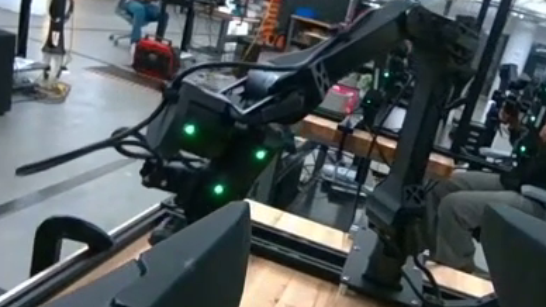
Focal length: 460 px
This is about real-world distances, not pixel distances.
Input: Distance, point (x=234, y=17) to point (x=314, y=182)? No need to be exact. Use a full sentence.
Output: In the real scene, point (x=234, y=17) and point (x=314, y=182) are separated by 298cm, point to point.
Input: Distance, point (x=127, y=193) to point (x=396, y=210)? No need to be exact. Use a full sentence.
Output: In the real scene, point (x=127, y=193) and point (x=396, y=210) are separated by 241cm, point to point.
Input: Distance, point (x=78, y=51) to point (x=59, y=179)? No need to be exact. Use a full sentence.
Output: In the real scene, point (x=78, y=51) and point (x=59, y=179) are separated by 335cm, point to point.
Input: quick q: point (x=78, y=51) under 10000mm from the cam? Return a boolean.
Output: true
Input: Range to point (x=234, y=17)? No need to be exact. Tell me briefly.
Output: In camera coordinates, point (x=234, y=17) has a depth of 522cm.
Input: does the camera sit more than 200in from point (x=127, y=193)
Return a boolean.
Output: false
